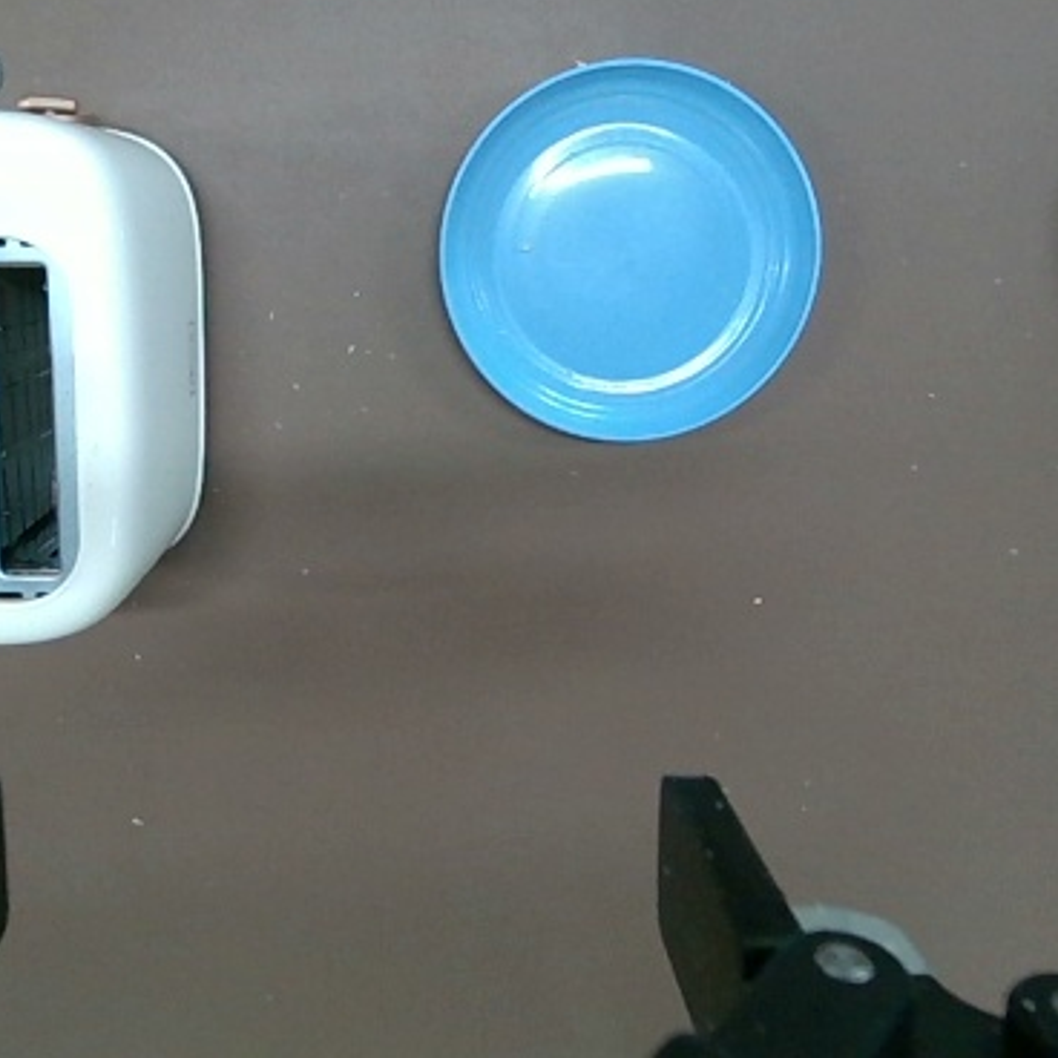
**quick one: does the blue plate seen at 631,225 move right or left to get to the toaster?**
left

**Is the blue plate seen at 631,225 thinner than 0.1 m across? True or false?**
false

